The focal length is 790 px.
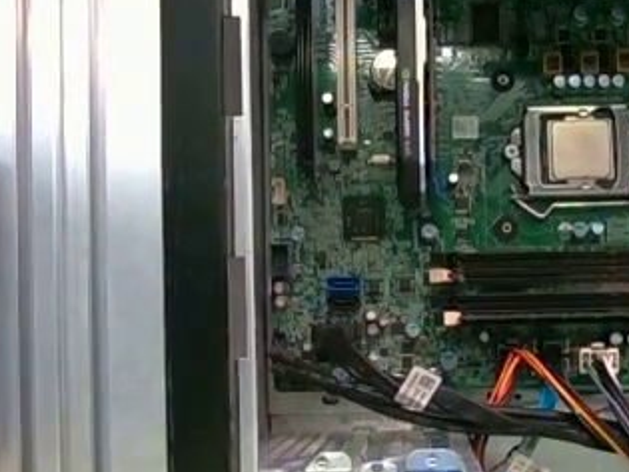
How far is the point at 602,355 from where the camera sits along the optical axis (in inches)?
14.03

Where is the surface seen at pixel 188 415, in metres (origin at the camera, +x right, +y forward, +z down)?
(-0.038, 0.241, 0.055)

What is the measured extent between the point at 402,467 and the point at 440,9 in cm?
25.1

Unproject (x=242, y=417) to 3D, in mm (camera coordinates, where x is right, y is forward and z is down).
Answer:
(-22, 246, 57)

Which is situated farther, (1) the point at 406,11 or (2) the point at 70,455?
(2) the point at 70,455

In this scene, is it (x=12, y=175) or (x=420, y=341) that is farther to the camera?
(x=12, y=175)

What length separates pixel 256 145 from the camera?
0.403 m

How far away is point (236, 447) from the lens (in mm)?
243

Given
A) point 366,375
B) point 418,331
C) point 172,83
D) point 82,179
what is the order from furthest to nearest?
point 82,179, point 418,331, point 366,375, point 172,83

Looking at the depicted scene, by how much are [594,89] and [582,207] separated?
60 mm

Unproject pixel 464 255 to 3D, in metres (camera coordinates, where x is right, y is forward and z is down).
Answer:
(0.073, 0.383, 0.009)

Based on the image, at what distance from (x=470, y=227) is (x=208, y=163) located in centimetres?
18.1

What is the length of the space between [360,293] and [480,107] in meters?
0.111

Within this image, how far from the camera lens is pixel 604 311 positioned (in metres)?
0.375

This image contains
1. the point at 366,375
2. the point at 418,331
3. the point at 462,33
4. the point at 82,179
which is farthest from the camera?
the point at 82,179

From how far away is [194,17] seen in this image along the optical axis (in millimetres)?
259

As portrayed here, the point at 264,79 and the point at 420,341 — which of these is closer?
the point at 420,341

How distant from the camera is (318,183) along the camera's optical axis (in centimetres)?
40.6

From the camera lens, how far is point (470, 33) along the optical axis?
1.340ft

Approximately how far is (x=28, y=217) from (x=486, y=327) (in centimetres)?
25.0

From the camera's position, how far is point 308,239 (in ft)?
1.321

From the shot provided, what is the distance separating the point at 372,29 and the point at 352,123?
0.051 m

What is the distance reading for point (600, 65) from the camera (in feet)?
1.303
